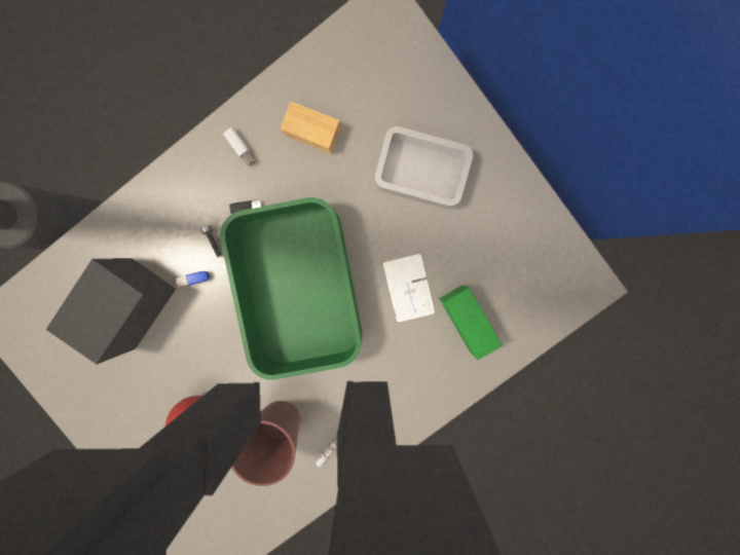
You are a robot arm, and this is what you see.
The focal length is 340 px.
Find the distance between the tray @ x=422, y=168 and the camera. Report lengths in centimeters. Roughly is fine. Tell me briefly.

That's 46 centimeters.

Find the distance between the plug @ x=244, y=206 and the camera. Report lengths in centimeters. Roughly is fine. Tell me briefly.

That's 46 centimeters.

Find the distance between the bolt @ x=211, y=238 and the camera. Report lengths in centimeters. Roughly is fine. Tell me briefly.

That's 46 centimeters.

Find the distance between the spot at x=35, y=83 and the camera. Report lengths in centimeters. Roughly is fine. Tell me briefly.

That's 124 centimeters.

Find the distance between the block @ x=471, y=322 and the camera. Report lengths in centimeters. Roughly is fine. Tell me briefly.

That's 44 centimeters.

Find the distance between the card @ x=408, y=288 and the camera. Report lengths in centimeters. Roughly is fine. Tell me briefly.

That's 47 centimeters.

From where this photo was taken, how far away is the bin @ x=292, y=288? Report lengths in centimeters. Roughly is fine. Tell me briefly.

47 centimeters or so.

